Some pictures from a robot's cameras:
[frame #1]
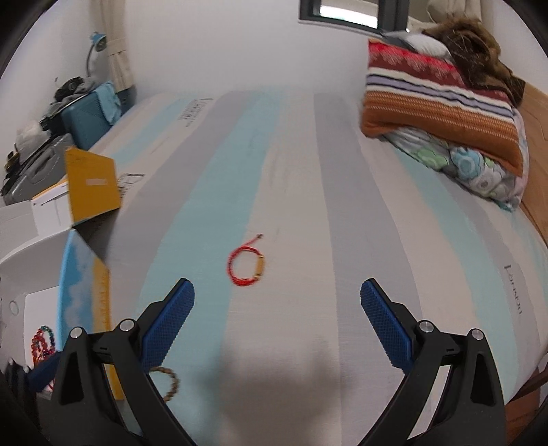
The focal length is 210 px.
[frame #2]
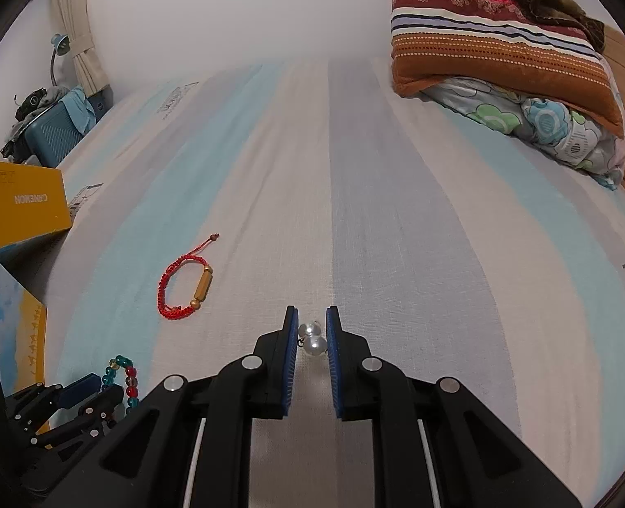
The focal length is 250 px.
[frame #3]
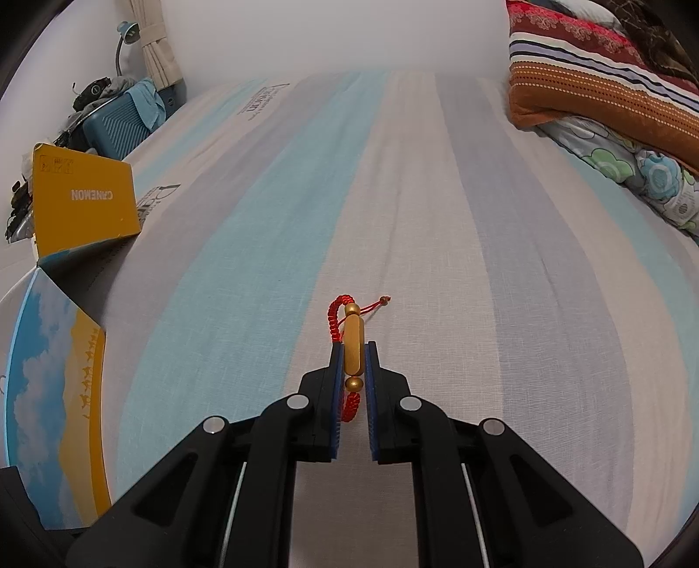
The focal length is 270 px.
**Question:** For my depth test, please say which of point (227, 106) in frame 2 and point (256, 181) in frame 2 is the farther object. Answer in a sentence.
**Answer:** Point (227, 106) in frame 2, it's more distant.

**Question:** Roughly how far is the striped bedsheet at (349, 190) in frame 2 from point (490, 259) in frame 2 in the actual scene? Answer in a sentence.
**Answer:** They're about 181 mm apart.

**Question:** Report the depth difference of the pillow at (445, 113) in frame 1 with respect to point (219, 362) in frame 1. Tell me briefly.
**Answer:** About 239 mm further away.

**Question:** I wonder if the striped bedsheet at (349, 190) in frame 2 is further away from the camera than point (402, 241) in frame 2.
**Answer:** yes

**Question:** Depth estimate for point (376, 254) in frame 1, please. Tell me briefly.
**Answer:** About 344 mm from the camera.

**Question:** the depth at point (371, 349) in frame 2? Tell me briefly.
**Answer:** Roughly 173 mm.

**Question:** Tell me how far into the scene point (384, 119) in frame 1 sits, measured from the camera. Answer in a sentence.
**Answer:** It's roughly 621 mm from the lens.

